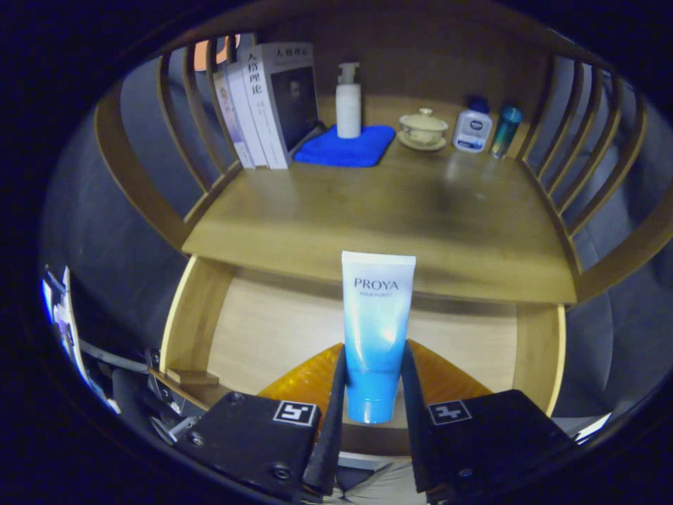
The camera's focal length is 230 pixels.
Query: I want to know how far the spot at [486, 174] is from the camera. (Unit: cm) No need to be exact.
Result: 27cm
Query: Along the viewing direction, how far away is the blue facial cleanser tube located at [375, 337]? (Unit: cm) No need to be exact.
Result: 12cm
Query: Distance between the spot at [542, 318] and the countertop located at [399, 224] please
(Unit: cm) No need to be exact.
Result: 24cm
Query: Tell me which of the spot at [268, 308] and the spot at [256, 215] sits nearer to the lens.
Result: The spot at [256, 215]
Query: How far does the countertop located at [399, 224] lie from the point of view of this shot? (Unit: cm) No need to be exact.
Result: 23cm
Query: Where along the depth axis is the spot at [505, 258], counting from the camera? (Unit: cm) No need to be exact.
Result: 19cm
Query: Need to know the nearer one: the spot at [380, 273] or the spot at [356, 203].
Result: The spot at [380, 273]
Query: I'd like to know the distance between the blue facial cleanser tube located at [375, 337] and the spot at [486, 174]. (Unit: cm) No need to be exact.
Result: 32cm
